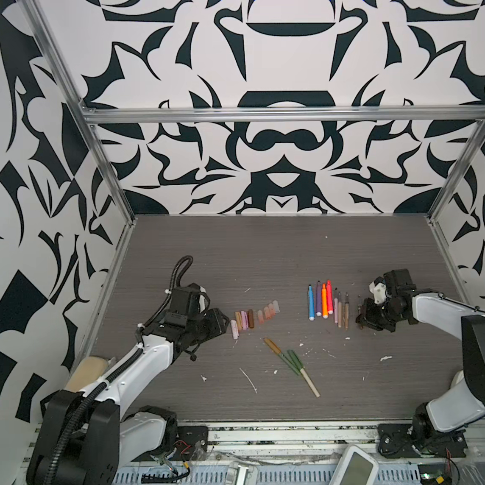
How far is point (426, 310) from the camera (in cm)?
65.2
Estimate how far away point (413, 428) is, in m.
0.69
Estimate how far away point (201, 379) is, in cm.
84.9
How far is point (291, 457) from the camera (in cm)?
73.7
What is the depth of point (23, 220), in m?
0.74
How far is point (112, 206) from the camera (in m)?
1.17
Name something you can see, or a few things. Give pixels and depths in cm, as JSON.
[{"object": "gold cap green pen", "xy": [268, 343], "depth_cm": 90.7}, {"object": "green cap beige pen", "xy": [294, 358], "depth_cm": 87.8}, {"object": "small circuit board", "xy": [436, 478], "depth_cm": 71.5}]
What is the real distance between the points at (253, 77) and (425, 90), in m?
0.49
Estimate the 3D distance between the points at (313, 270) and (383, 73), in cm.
61.1
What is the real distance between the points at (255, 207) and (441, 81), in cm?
70.7
